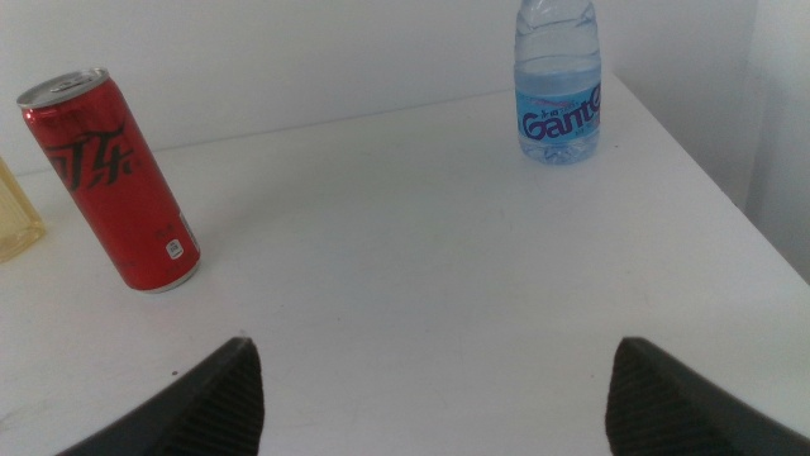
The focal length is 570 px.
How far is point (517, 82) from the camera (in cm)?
44.8
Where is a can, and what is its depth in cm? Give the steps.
Pixel: (114, 177)
Edges: (57, 77), (169, 288)
Apparent span = √((169 - 57)² + (288 - 77)²) = 239 px
Real span ≈ 15.5 cm
Depth = focal length × real span / apparent span = 570 × 15.5 / 239 = 37.0 cm
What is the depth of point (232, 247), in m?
0.45
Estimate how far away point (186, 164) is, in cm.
58.8
